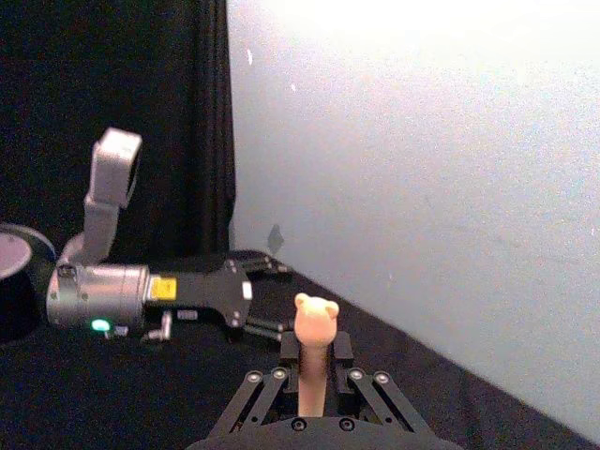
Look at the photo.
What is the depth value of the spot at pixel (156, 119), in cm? Approx. 90.0 centimetres
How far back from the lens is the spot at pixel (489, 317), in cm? Approx. 45.2 centimetres
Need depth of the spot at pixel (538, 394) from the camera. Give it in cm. Approx. 41.5 centimetres
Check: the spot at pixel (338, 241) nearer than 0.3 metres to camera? No
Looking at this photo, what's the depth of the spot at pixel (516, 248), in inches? Approx. 16.5 inches
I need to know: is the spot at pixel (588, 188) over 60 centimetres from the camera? No
